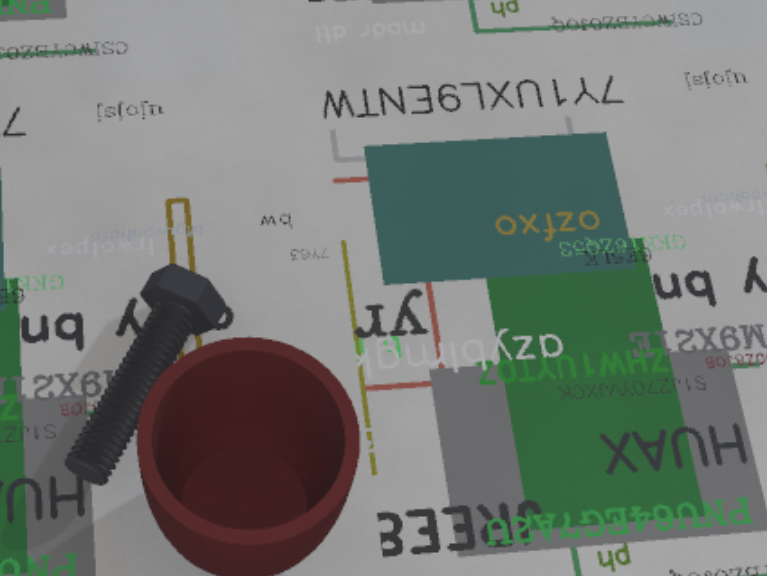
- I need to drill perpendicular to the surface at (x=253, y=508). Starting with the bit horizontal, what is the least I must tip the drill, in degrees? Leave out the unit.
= 90
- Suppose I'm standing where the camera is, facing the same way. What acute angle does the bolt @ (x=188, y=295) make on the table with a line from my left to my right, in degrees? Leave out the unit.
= 66
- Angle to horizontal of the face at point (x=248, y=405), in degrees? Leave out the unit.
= 82
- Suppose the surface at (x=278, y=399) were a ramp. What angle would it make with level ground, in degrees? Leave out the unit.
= 84
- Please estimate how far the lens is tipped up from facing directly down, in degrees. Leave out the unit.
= 29
